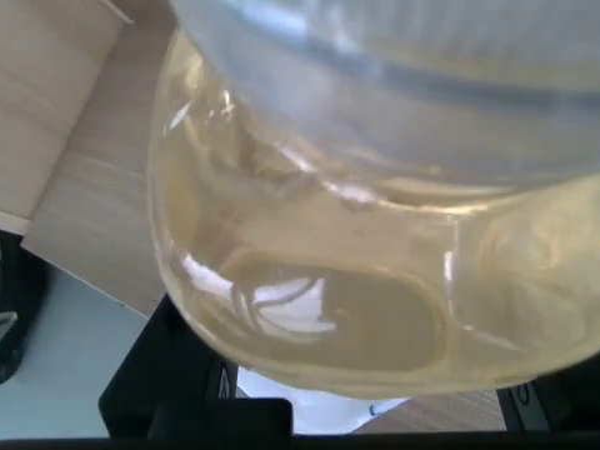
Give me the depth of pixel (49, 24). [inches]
Roughly 19.3 in from the viewpoint.
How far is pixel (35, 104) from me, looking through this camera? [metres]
That's 0.503 m.
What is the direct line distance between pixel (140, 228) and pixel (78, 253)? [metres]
0.101 m
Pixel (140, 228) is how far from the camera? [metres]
Around 0.458 m.
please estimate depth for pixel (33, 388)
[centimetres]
It's 144.7 cm away.
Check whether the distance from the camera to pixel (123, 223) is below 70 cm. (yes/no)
Yes.
